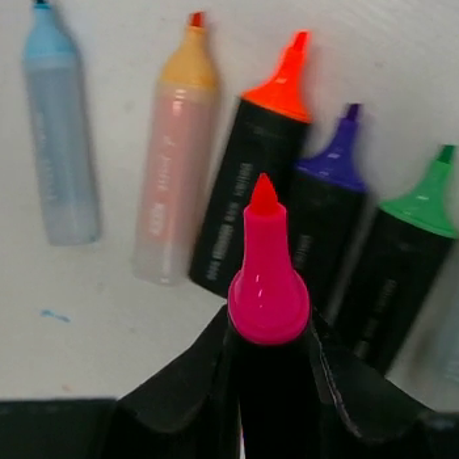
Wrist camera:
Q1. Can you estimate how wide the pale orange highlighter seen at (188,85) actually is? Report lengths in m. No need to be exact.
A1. around 0.02 metres

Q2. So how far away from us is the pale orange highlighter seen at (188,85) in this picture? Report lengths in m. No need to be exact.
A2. around 0.19 metres

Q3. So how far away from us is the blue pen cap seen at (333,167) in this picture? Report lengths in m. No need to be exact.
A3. around 0.17 metres

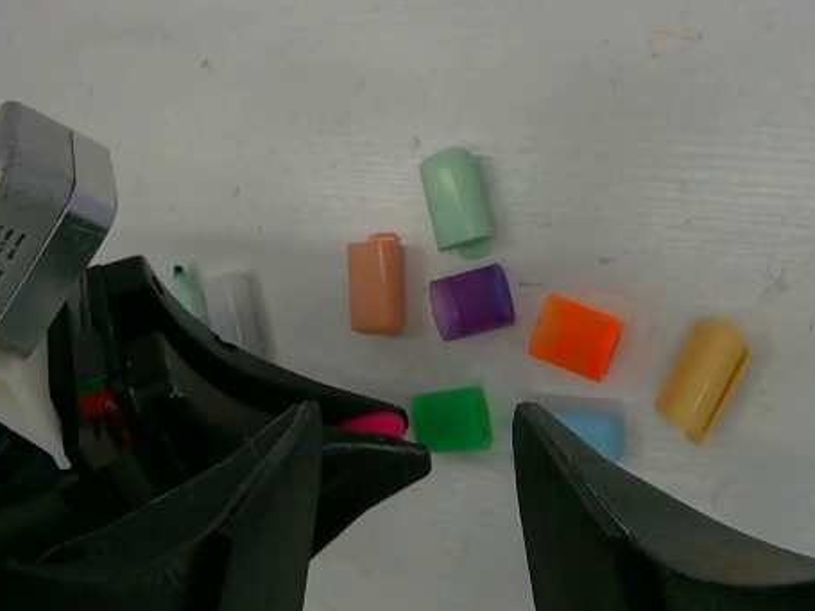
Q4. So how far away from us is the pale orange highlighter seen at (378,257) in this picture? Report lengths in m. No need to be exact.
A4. around 0.30 metres

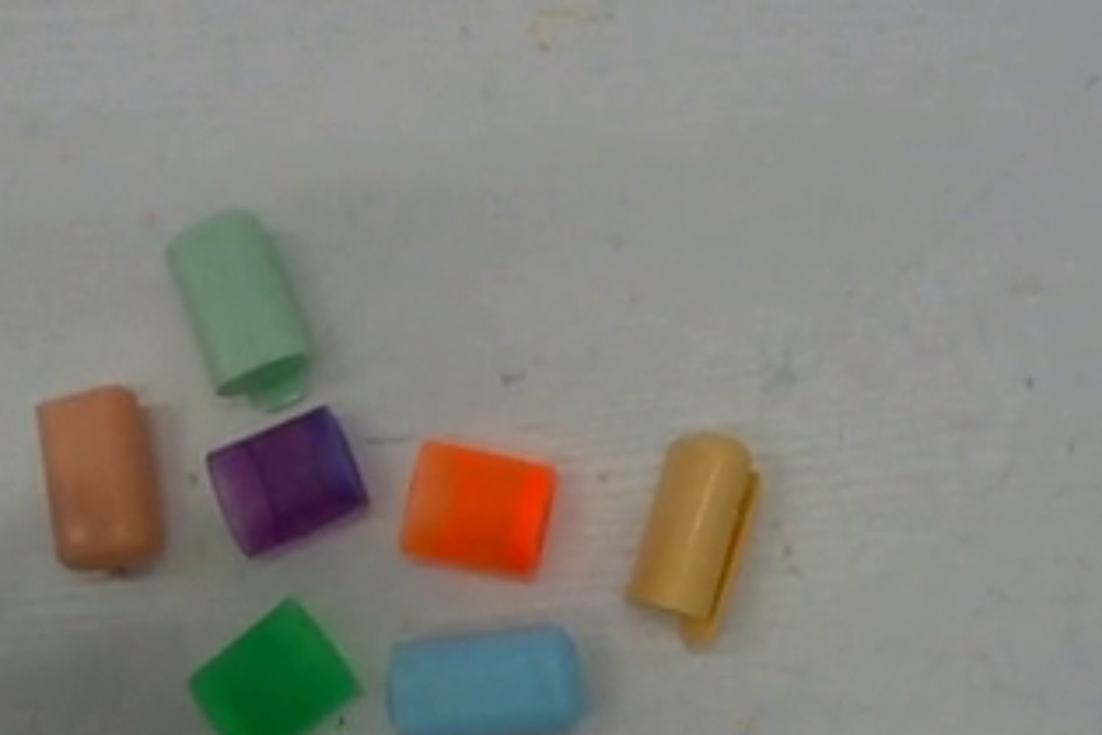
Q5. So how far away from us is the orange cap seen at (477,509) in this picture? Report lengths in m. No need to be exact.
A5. around 0.31 metres

